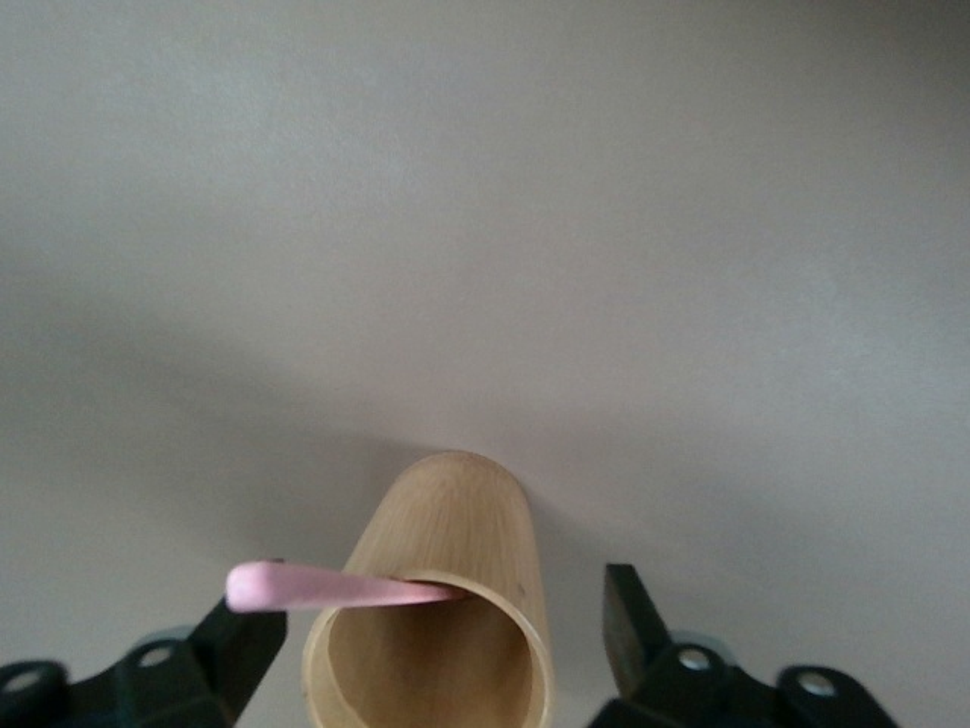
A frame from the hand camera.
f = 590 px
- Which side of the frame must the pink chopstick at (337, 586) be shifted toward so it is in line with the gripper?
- right
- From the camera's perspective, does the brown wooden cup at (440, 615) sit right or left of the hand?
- left
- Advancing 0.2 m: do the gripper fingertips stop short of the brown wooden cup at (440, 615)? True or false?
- false
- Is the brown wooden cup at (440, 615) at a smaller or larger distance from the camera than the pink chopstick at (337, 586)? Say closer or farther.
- farther
